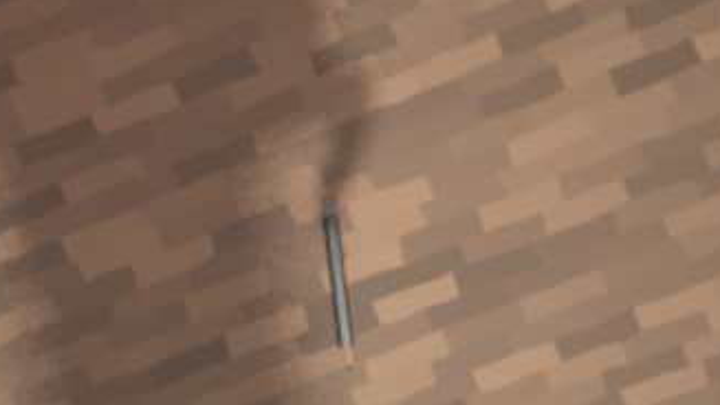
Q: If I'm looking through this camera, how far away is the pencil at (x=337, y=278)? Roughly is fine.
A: 38 cm
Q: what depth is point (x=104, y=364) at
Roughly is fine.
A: 37 cm
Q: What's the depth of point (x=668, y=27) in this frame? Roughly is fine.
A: 42 cm
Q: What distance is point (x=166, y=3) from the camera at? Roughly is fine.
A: 38 cm
